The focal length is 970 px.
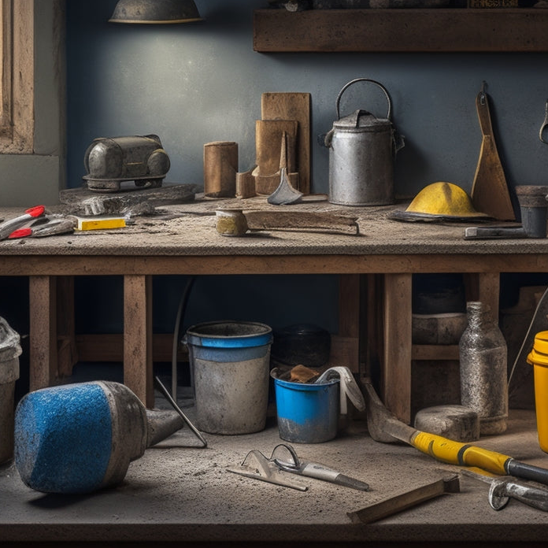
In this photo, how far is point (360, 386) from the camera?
430 centimetres

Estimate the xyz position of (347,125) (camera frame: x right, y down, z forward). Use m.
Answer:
(0.34, -0.68, 4.48)

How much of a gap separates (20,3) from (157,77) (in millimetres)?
728

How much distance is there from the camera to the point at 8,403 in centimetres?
345

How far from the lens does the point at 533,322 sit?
12.7 feet

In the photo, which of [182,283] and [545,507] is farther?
[182,283]

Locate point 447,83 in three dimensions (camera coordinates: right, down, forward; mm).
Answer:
(856, -941, 4791)

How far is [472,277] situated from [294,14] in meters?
1.59

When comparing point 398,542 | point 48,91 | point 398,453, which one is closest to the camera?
point 398,542

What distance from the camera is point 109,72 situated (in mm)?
4834

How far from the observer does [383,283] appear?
461cm

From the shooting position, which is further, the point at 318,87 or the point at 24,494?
the point at 318,87

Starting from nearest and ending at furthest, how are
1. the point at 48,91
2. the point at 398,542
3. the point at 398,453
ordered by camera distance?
the point at 398,542 → the point at 398,453 → the point at 48,91

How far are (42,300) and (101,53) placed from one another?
166 centimetres

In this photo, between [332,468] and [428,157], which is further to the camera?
[428,157]

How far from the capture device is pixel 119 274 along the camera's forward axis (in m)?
3.60

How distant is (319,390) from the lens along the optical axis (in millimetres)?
3701

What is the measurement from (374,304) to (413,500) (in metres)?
1.79

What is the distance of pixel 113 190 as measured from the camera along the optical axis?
14.4ft

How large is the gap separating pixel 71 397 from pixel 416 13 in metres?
2.61

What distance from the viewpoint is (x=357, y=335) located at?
15.9 ft

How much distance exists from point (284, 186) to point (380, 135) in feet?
1.66

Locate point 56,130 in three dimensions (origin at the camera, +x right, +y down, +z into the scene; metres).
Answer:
(-1.06, -0.70, 4.73)
